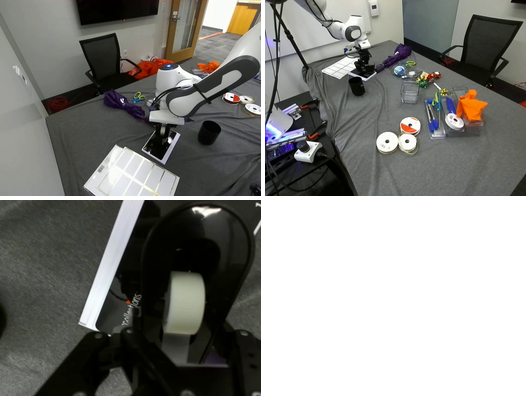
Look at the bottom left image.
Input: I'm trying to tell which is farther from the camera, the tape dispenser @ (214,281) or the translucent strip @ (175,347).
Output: The translucent strip sits farther back.
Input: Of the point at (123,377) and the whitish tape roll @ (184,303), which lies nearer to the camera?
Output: Pretty sure it's the whitish tape roll @ (184,303).
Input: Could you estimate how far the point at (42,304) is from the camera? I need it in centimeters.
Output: About 23.3 cm.
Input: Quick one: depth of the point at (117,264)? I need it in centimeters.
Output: About 19.7 cm from the camera.
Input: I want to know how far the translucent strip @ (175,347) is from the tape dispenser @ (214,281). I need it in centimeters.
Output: That's roughly 5.8 cm.
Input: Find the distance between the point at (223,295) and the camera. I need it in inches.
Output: Looks like 5.3 in.
